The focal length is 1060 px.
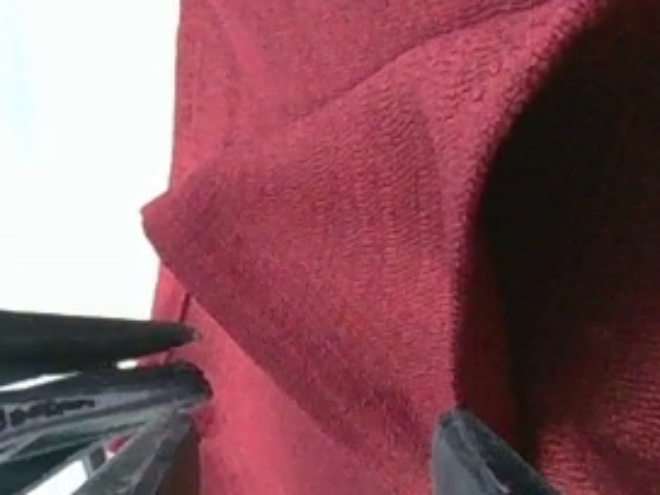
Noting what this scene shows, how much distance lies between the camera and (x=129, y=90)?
360 millimetres

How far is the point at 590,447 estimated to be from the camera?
14.3cm

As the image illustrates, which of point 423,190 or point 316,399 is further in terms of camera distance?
point 316,399

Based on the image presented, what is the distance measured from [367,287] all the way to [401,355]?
0.013 meters

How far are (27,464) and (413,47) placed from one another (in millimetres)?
124

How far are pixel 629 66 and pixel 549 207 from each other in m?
0.025

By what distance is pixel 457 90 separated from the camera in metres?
0.138

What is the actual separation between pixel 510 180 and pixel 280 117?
0.306 ft

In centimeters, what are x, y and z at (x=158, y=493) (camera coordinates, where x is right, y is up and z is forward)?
(-1.8, -2.6, 11.0)

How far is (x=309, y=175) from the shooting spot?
0.602 ft

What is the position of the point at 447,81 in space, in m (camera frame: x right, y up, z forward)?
(0.015, 0.022, 0.141)

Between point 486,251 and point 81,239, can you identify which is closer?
point 486,251

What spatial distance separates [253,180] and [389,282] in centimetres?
5.0

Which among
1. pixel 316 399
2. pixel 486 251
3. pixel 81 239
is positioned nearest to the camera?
pixel 486 251

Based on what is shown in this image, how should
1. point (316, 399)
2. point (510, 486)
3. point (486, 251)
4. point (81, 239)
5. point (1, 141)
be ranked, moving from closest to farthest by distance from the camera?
1. point (510, 486)
2. point (486, 251)
3. point (316, 399)
4. point (81, 239)
5. point (1, 141)

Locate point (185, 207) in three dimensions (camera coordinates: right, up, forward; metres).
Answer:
(-0.032, 0.009, 0.238)

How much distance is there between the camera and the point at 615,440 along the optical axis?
0.451 ft

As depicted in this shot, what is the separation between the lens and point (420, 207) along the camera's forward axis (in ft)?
0.500

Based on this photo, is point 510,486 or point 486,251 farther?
point 486,251

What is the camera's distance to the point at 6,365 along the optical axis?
0.203m

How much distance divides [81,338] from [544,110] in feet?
0.370

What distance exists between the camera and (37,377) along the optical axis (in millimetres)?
209

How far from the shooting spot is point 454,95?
13.8 cm
